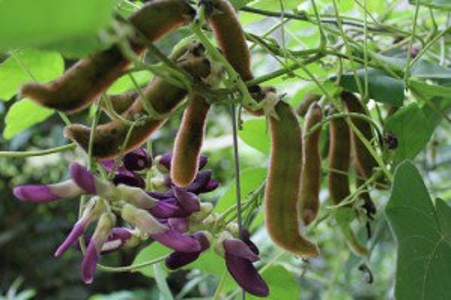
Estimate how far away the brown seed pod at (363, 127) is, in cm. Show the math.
Endpoints: (349, 91), (368, 178)
Actual size ≈ 4.8 cm
Size in pixels = √((368 - 349)² + (178 - 91)²) = 89 px
Focal length ≈ 1490 px
Depth = focal length × actual size / size in pixels = 1490 × 4.8 / 89 = 80.4 cm
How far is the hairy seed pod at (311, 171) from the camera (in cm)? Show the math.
Endpoints: (315, 101), (307, 225)
Actual size ≈ 6.4 cm
Size in pixels = √((315 - 307)² + (225 - 101)²) = 124 px
Depth = focal length × actual size / size in pixels = 1490 × 6.4 / 124 = 76.9 cm
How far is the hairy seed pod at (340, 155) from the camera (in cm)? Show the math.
Endpoints: (340, 117), (339, 203)
Actual size ≈ 4.6 cm
Size in pixels = √((340 - 339)² + (203 - 117)²) = 86 px
Depth = focal length × actual size / size in pixels = 1490 × 4.6 / 86 = 79.7 cm
